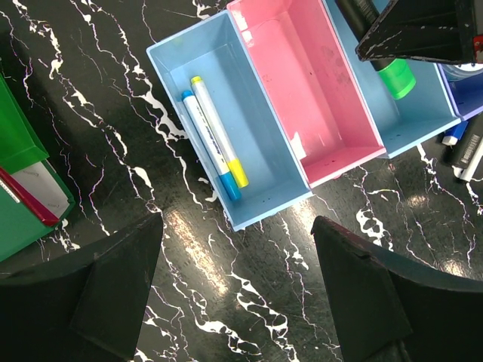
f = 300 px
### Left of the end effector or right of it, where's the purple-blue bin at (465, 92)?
Right.

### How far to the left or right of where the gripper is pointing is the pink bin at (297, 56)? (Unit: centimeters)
Right: 5.9 cm.

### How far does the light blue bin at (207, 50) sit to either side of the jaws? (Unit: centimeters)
Left: 3.6 cm.

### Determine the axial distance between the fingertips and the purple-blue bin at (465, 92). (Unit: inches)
Around 8.0 in.

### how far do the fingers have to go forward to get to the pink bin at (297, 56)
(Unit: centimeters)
Around 22.3 cm.

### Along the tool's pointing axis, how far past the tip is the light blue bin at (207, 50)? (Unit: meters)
Around 0.214 m.

